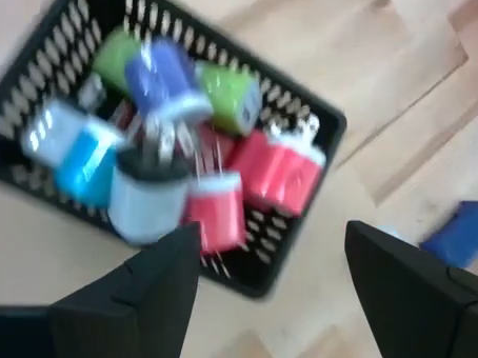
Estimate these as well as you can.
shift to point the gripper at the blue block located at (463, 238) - Right by 16.0 centimeters, then down by 8.2 centimeters
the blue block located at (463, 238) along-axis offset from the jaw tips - 13.5 centimeters
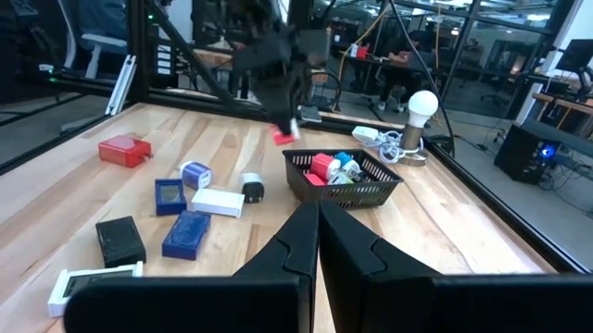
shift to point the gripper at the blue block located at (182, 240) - Left by 12.7 centimeters, then down by 12.2 centimeters
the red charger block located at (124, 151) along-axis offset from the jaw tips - 32.2 centimeters
